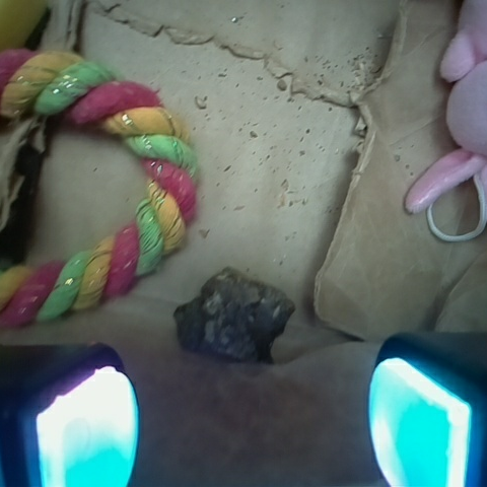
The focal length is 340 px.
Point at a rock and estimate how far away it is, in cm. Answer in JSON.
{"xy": [233, 322], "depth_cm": 11.2}
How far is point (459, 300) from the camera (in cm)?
13.2
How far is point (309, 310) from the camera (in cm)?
13.7
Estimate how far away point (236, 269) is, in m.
0.132
